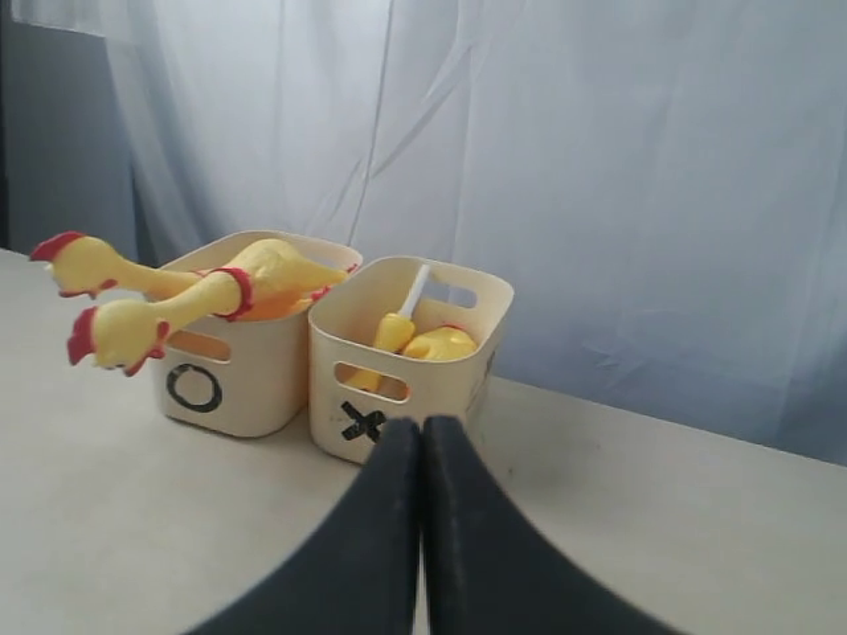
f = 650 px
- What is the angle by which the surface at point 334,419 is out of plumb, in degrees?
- 4°
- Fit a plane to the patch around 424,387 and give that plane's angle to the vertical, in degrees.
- 5°
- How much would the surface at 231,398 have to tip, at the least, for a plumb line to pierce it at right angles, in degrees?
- 85°
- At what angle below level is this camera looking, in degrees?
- 26°
